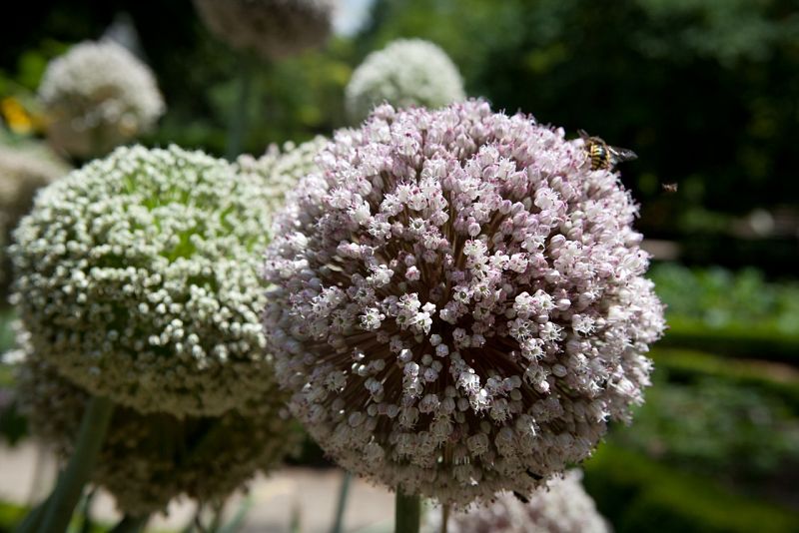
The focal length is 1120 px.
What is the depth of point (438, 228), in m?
0.27
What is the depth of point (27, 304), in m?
0.30
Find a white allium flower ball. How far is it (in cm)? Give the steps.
Location: (458, 301)
Opposite edges: (351, 131), (563, 466)
Size in the image = √((563 − 351)² + (466 − 131)²) = 396 px
Real size ≈ 9.5 cm
Distance = focal length × real size ÷ size in the image = 1120 × 9.5 ÷ 396 = 26.9 cm
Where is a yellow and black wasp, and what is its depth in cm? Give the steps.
Location: (604, 153)
Opposite edges: (577, 132), (637, 158)
Size in the image = √((637 − 577)² + (158 − 132)²) = 65 px
Real size ≈ 1.8 cm
Distance = focal length × real size ÷ size in the image = 1120 × 1.8 ÷ 65 = 31.0 cm
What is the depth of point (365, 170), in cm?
27.3
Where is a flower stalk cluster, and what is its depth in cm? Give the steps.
Location: (150, 280)
Opposite edges: (82, 169), (226, 410)
Size in the image = √((226 − 82)² + (410 − 169)²) = 281 px
Real size ≈ 7.3 cm
Distance = focal length × real size ÷ size in the image = 1120 × 7.3 ÷ 281 = 29.1 cm
